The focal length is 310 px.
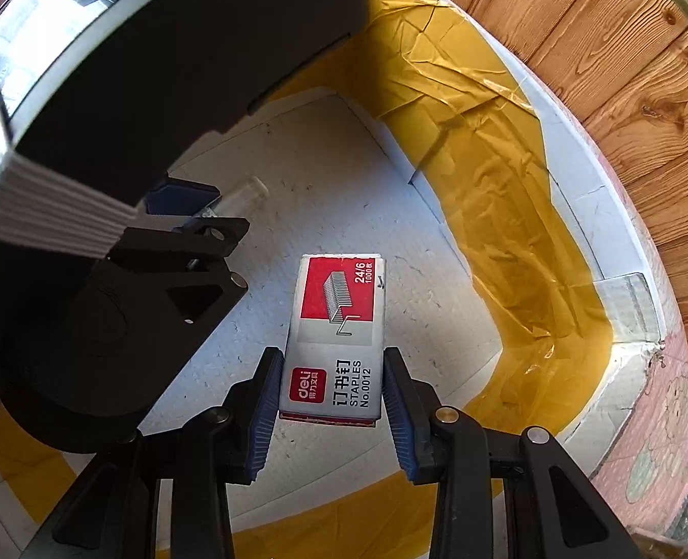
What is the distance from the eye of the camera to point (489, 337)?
182 mm

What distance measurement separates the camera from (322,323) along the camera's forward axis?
12.0 cm

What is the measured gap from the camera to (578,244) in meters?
0.10

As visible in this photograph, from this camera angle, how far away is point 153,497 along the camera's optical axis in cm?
5.4

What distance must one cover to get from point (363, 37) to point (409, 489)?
0.23 m

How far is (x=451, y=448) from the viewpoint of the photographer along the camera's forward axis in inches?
2.62

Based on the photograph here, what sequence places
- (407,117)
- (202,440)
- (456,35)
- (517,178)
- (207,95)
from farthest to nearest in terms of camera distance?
(407,117) → (517,178) → (456,35) → (202,440) → (207,95)

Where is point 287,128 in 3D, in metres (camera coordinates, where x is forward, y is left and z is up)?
(0.191, 0.037, 0.102)

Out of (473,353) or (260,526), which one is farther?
(473,353)

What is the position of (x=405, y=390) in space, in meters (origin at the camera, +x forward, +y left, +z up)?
(0.092, -0.019, -0.034)

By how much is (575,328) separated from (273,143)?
20.3 centimetres

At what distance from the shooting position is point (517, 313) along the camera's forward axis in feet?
0.51

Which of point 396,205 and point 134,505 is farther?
point 396,205

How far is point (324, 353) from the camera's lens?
11.4cm

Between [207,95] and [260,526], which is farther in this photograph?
[260,526]

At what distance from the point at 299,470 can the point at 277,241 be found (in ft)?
0.45

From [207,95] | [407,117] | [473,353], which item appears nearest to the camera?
[207,95]

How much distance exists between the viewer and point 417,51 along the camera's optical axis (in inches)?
4.47

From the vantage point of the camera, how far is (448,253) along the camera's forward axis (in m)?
0.19

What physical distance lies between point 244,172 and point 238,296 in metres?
0.12

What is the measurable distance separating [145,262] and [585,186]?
0.14 m

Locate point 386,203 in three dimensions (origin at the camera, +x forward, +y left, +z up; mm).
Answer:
(190, -27, 47)
